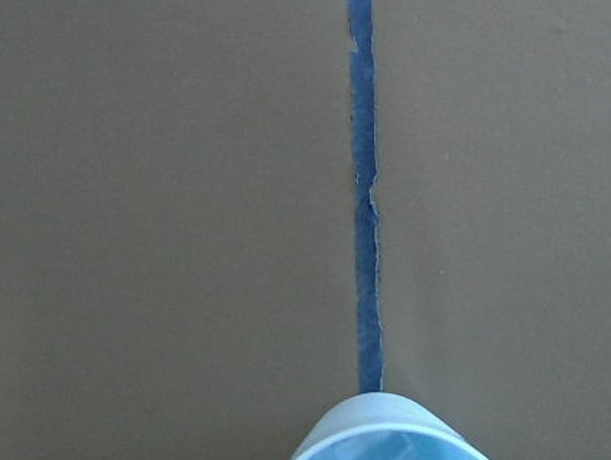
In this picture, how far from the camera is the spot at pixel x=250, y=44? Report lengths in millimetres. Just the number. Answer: 265
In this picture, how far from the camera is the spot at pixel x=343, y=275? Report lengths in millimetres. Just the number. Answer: 262
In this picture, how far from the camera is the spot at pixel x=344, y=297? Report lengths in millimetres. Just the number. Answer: 262
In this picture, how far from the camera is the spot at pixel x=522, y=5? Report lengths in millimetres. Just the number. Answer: 258
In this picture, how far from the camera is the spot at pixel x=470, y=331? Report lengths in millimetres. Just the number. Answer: 259
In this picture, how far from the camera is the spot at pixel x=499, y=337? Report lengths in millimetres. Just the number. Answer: 258
